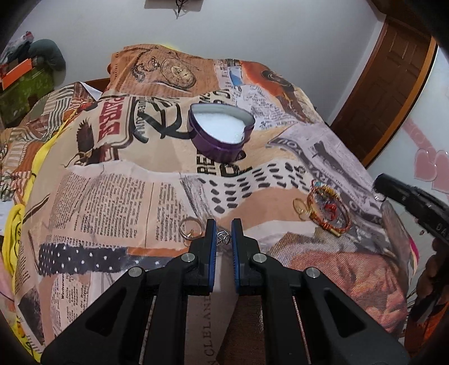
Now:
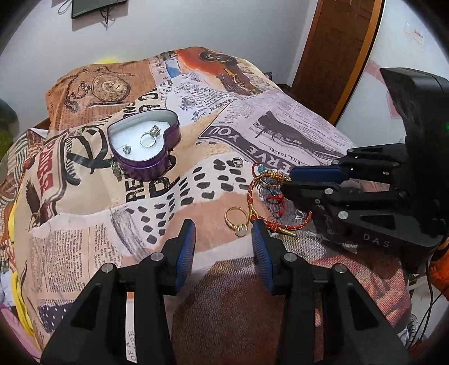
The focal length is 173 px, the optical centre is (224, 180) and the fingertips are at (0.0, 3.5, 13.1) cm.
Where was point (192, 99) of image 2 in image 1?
[260, 110]
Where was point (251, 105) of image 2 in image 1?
[309, 131]
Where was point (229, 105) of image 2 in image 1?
[293, 125]
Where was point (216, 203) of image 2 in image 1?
[287, 192]
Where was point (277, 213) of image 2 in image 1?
[330, 217]
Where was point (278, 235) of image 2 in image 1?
[327, 232]
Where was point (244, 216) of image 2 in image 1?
[305, 208]
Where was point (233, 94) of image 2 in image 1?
[294, 117]
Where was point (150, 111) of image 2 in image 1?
[231, 107]
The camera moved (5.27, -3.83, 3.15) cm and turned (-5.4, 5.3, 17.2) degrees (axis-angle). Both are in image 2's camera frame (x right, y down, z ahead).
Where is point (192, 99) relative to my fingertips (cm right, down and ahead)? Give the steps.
Same point in image 1: (260, 110)
Lens distortion: too large to triangulate
Depth ≈ 29.3 cm
Right of the camera ≈ -6.0 cm
Down from the camera ≈ -15.2 cm
Offset = (right, down, depth) − fingertips = (-6.0, -15.2, 29.3) − (0.0, 3.5, 13.1) = (-6.0, -18.7, 16.2) cm
Between the fingers? no
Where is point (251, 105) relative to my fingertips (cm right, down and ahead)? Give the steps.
Same point in image 1: (309, 131)
Lens distortion: too large to triangulate
Depth ≈ 27.8 cm
Right of the camera ≈ 4.7 cm
Down from the camera ≈ -13.1 cm
Offset = (right, down, depth) − fingertips = (4.7, -13.1, 27.8) − (0.0, 3.5, 13.1) = (4.7, -16.6, 14.7) cm
Between the fingers? no
